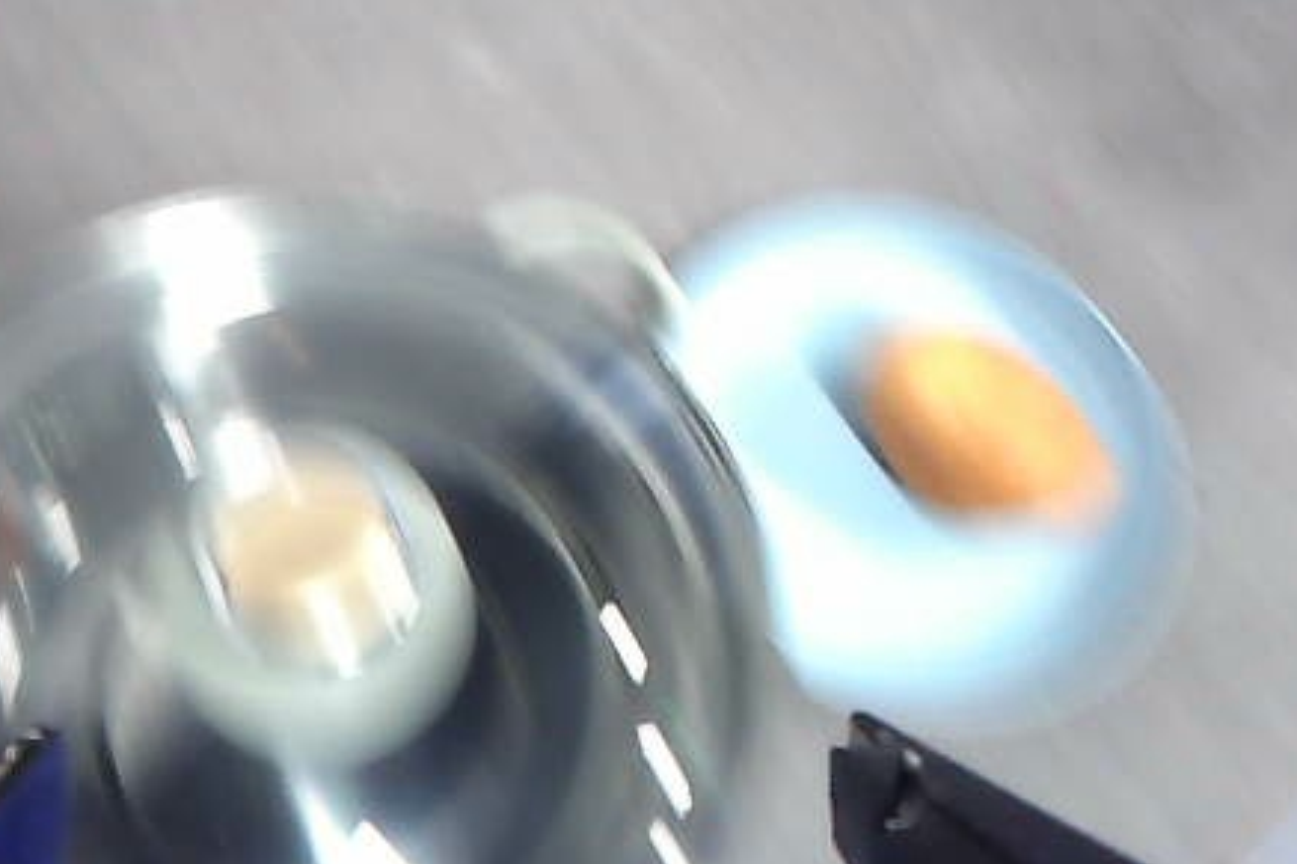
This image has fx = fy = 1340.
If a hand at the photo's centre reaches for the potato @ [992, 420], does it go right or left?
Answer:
Right
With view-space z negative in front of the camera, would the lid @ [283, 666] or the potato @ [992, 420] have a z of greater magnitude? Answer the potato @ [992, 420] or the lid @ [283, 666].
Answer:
The potato
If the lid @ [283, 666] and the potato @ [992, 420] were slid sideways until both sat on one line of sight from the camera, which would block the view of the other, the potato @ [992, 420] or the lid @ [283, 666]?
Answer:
The lid
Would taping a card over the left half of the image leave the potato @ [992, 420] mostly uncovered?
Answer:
Yes
